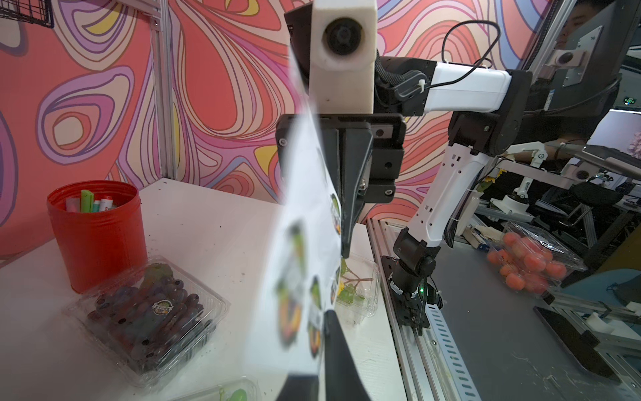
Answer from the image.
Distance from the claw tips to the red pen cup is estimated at 426 millimetres.
